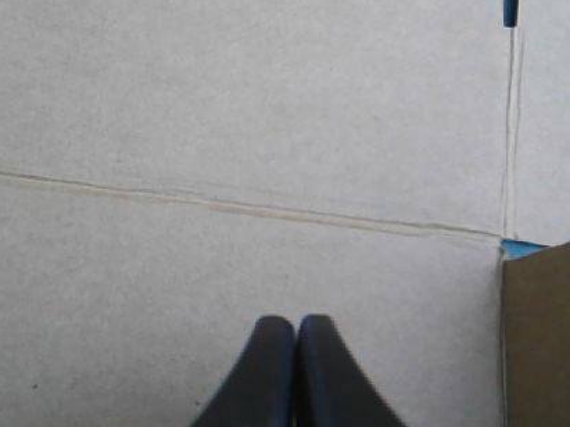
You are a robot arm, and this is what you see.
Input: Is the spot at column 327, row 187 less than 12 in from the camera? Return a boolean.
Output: True
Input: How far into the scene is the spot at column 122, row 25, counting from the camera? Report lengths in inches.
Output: 7.1 in
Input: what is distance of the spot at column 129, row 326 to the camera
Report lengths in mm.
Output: 172 mm
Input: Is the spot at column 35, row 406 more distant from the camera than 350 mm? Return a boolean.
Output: False
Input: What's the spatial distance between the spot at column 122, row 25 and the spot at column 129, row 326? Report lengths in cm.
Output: 7.9 cm
